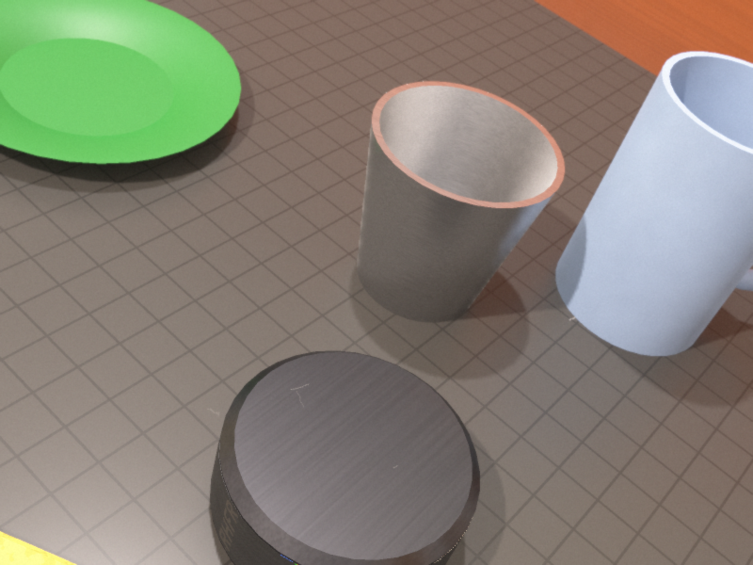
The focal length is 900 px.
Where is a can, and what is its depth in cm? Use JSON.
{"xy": [342, 466], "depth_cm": 27.8}
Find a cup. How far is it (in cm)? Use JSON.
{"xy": [433, 227], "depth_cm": 33.2}
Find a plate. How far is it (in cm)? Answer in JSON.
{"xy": [109, 80], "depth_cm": 43.7}
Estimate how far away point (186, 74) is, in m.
0.448
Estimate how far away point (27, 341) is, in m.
0.325
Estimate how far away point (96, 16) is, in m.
0.461
